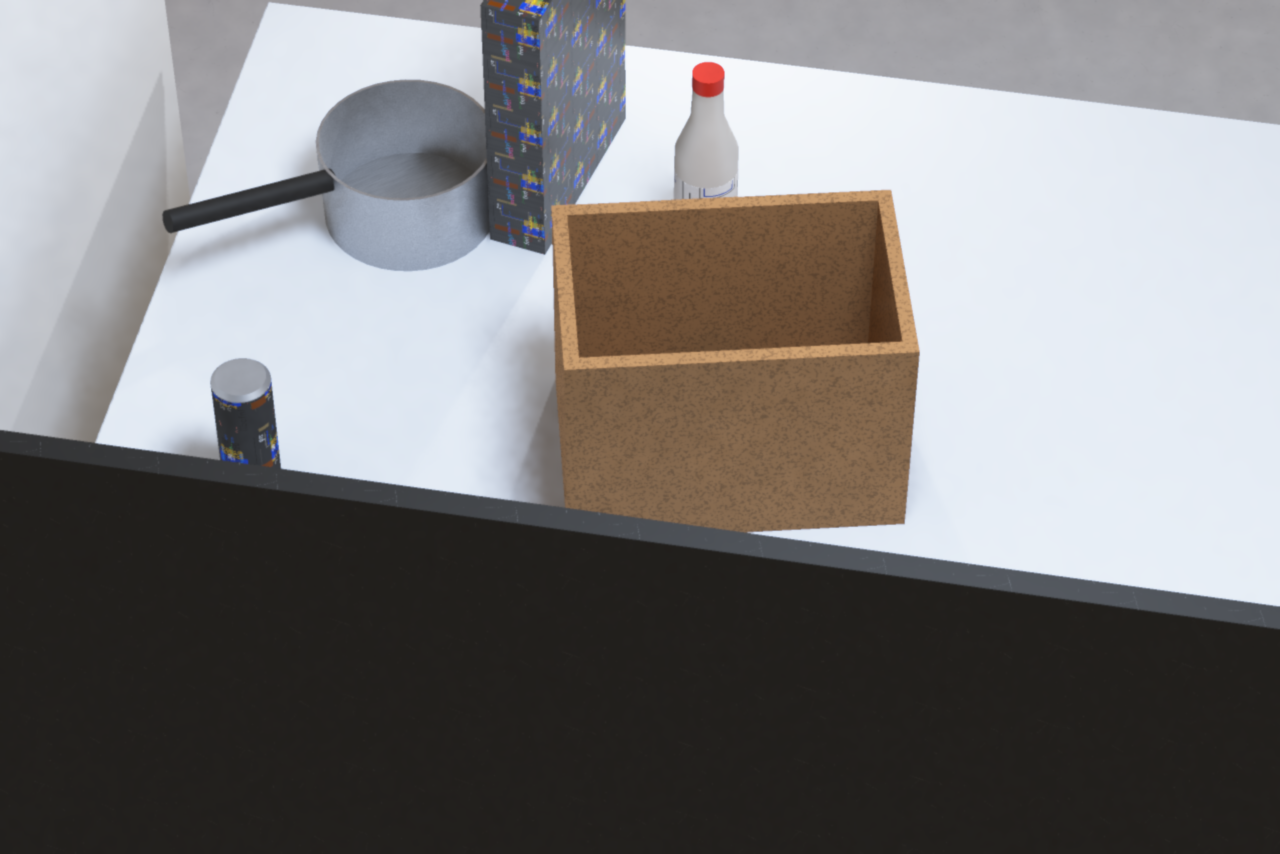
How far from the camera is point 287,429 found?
313.2cm

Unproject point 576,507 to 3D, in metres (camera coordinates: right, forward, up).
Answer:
(-0.056, 3.008, -0.070)

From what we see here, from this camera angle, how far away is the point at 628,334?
312.2 centimetres

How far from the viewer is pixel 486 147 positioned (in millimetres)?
3212

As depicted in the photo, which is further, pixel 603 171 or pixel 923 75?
pixel 923 75

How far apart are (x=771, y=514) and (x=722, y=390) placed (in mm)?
169

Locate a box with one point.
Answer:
[548,107]

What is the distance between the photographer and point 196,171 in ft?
14.983

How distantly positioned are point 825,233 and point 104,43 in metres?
0.798

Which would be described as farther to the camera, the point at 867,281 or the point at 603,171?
the point at 603,171

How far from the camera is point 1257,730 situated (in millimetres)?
2383

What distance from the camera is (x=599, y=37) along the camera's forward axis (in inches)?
128.28

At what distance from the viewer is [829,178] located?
11.026 ft

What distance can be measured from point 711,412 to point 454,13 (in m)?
1.965

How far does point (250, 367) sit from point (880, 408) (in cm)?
55.0

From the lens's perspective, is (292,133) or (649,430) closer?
(649,430)

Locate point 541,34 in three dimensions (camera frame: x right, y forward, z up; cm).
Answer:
(-8.8, 308.9, 35.2)

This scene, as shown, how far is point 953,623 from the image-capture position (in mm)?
2358
